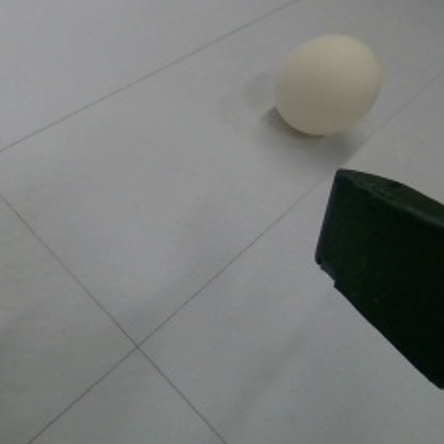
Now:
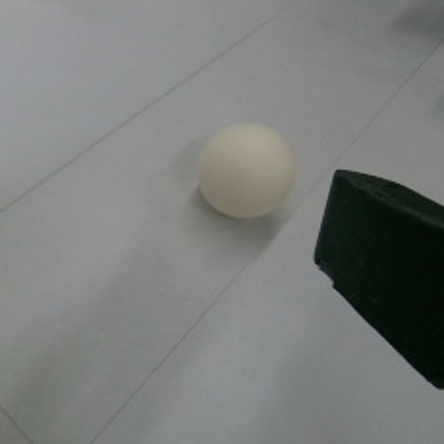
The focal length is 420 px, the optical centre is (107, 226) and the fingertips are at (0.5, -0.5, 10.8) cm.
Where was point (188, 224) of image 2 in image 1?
[261, 142]
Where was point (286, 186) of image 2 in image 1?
[371, 99]
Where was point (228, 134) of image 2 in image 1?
[312, 44]
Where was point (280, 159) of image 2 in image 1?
[365, 71]
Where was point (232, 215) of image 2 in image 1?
[310, 132]
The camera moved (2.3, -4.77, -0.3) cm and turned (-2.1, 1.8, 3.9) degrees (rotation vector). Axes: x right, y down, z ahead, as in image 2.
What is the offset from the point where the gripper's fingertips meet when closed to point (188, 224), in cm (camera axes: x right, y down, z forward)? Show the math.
Match in image 1: (261, 142)
Lens distortion: small
Without the rotation = (261, 142) rotated by (2.1, -1.8, -3.9) degrees = (241, 117)
Disparity in y = 117 - 224 = -107 px
Pixels from centre = 117 - 226 = -109 px
Depth = (focal length * move down - pixels from centre * move ahead) / disparity = (420 * (-4.77) - (-109) * (-0.3)) / (-107) = (-2003.4 - 32.7) / (-107) = -2036.1 / (-107) = 19.0 cm
Right of the camera = (x - centre x) * depth / focal length = (188 - 107) * 19.0 / 420 = 3.7 cm
Down from the camera = (y - centre y) * depth / focal length = (224 - 226) * 19.0 / 420 = -0.1 cm
From the fingertips = (right, down, depth) - fingertips = (3.7, -0.1, 19.0) - (0.5, -0.5, 10.8) = (3.2, 0.4, 8.2) cm
Between the fingers? no
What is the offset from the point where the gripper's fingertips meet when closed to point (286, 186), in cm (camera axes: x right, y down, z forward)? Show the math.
Match in image 1: (371, 99)
Lens distortion: small
Without the rotation = (371, 99) rotated by (2.1, -1.8, -3.9) degrees = (346, 67)
Disparity in y = 67 - 186 = -119 px
Pixels from centre = 67 - 226 = -159 px
Depth = (focal length * move down - pixels from centre * move ahead) / disparity = (420 * (-4.77) - (-159) * (-0.3)) / (-119) = (-2003.4 - 47.7) / (-119) = -2051.1 / (-119) = 17.2 cm
Right of the camera = (x - centre x) * depth / focal length = (286 - 107) * 17.2 / 420 = 7.3 cm
Down from the camera = (y - centre y) * depth / focal length = (186 - 226) * 17.2 / 420 = -1.6 cm
From the fingertips = (right, down, depth) - fingertips = (7.3, -1.6, 17.2) - (0.5, -0.5, 10.8) = (6.8, -1.1, 6.4) cm
Between the fingers? no
